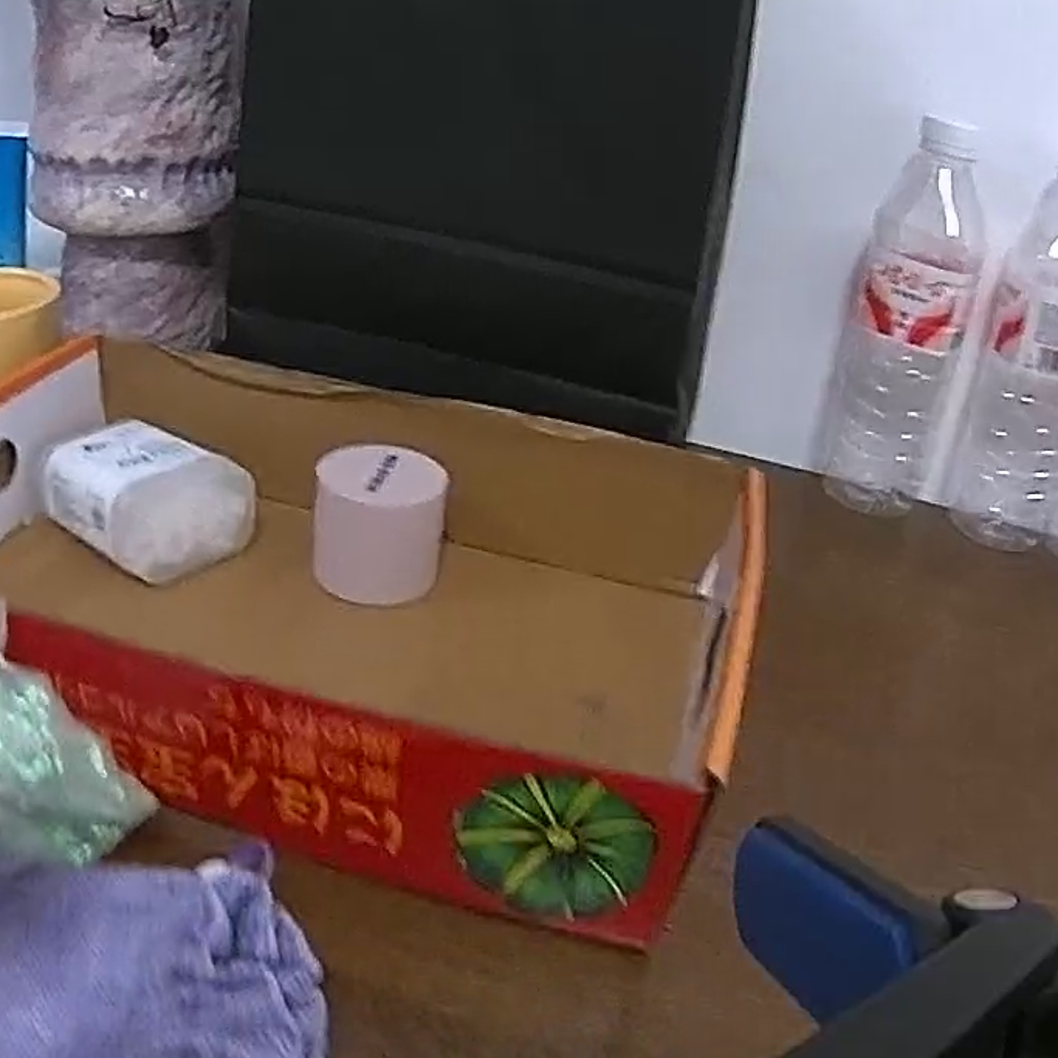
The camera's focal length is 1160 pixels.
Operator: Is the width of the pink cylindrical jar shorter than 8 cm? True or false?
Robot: True.
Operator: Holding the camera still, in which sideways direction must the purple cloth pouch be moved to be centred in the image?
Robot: Right.
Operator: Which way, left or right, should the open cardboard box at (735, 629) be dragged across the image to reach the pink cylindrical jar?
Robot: Left.
